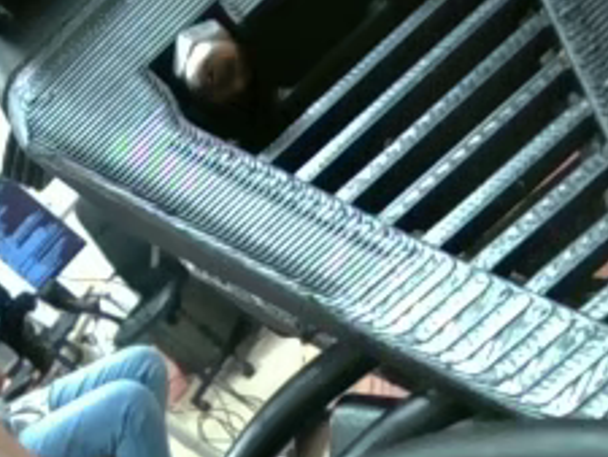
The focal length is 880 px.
Operator: What depth would a depth sensor at the camera report for pixel (104,147) in m?
Robot: Roughly 0.084 m.
Operator: What is the Euclidean distance between pixel (512,85) and pixel (403,277) in m?
Robot: Roughly 0.020 m.
Operator: Out of pixel (90,333) and pixel (512,85), which one is the farther away?
Robot: Pixel (90,333).
Operator: Between pixel (258,233) and pixel (4,274), which is at greater depth?
Robot: Pixel (4,274).
Operator: Which is nearest the camera out of pixel (247,352) and pixel (403,277)?
Robot: Pixel (403,277).
Operator: Compute the norm of the vector from pixel (4,274) to pixel (258,233). Answer in m.
Robot: Roughly 2.825 m.
